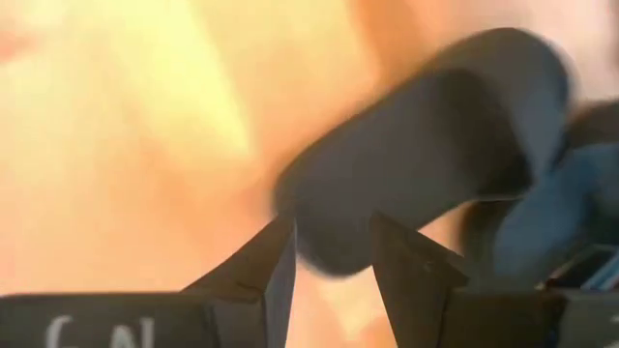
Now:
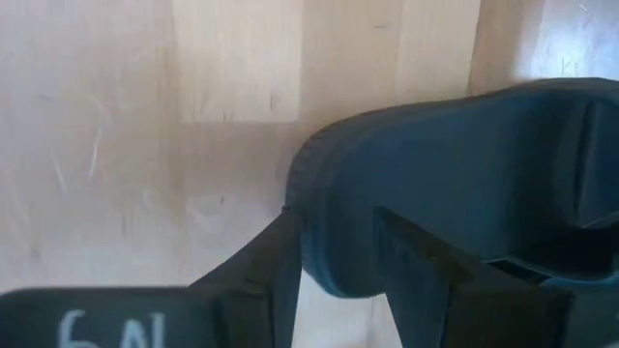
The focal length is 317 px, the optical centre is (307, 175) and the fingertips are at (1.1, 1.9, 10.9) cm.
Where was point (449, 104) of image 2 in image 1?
[369, 111]
